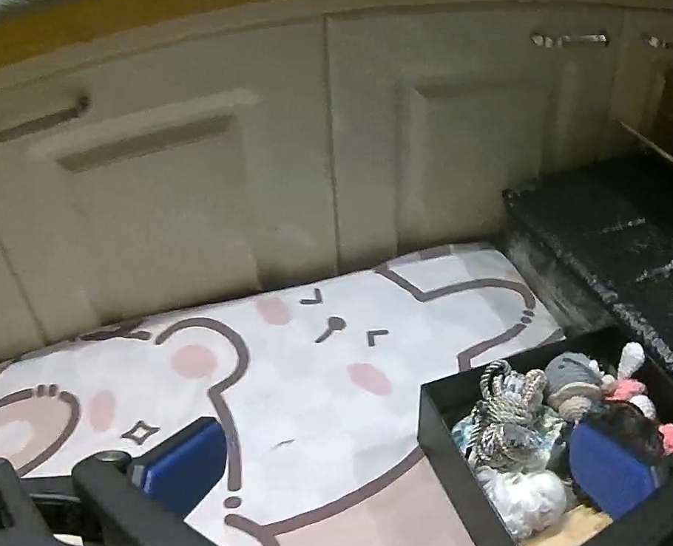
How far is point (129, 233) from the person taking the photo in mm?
525

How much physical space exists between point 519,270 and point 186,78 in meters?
0.413

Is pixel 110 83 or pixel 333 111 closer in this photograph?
pixel 110 83

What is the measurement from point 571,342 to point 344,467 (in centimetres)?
22.0

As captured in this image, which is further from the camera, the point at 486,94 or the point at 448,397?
the point at 486,94

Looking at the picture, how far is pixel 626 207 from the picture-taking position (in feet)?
1.801

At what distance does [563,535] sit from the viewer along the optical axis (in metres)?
0.334

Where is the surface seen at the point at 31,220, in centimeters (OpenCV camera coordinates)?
(-29.9, -5.3, 48.0)

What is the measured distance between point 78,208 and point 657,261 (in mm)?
567

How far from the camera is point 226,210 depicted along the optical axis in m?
0.546

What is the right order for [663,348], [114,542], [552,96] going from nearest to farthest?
[114,542] < [663,348] < [552,96]

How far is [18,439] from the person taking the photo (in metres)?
0.467

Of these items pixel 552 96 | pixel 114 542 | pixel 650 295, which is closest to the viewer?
pixel 114 542

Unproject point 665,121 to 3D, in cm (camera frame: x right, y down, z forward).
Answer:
(43.6, -21.1, 62.8)

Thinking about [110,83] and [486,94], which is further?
[486,94]

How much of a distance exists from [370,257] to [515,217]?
172 millimetres

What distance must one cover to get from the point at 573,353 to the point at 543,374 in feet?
0.127

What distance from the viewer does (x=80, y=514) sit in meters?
0.088

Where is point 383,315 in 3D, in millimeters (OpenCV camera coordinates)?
(48, 44, 567)

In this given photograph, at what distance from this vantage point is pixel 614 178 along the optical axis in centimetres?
59.4

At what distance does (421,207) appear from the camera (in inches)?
24.15

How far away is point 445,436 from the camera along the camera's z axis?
377 mm

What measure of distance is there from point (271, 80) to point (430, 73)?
157 millimetres
